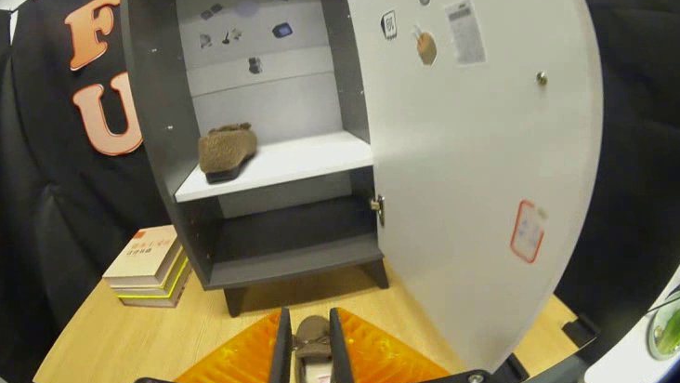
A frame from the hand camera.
Q1. The cabinet at pixel (x=268, y=248) is how far from the camera?
A1. 60.3 cm

Q2. Looking at this photo, is the point at (x=356, y=115) farther from the camera than the white shelf at pixel (x=296, y=165)?
A2. Yes

Q3. Tell me the distance between the point at (x=356, y=115) and the table at pixel (x=120, y=346).
A3. 77.2 cm

Q4. Need depth of the table at pixel (x=120, y=346) from the camera.
A4. 43.7 cm

